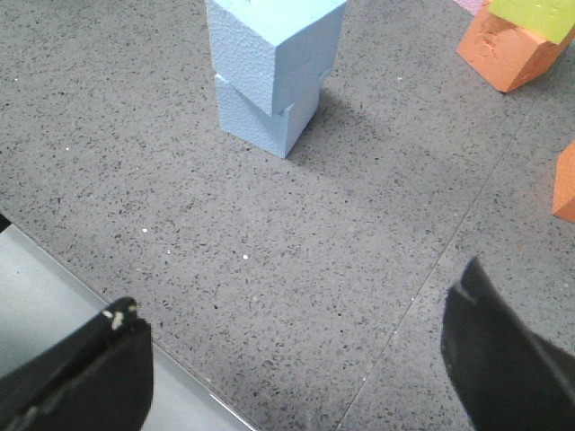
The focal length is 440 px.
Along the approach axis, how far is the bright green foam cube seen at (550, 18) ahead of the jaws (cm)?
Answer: 26.6 cm
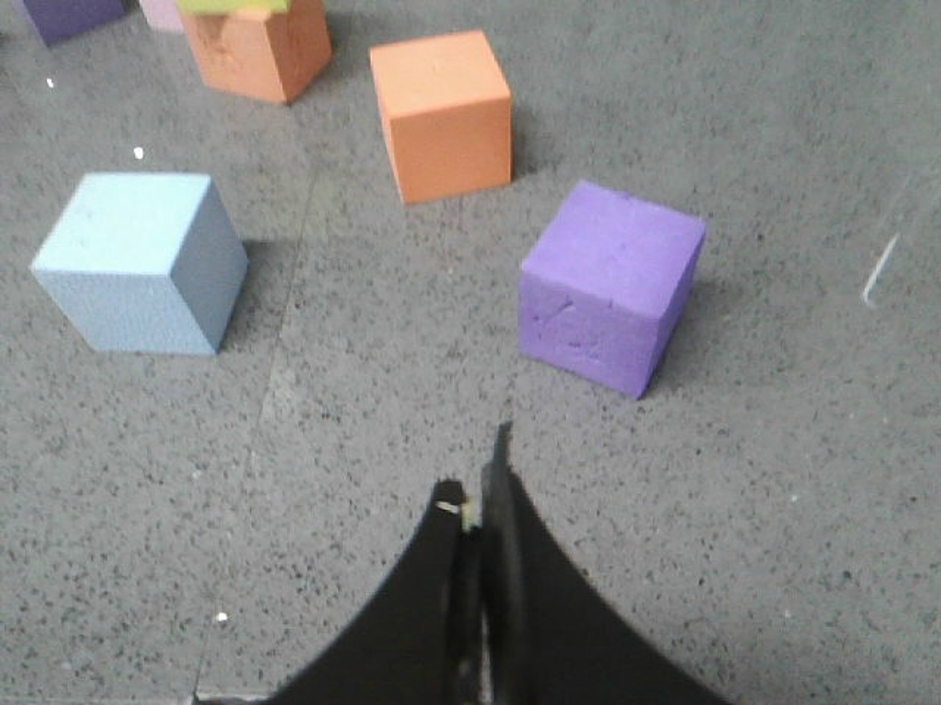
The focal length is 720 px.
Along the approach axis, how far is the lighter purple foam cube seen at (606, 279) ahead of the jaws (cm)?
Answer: 17.1 cm
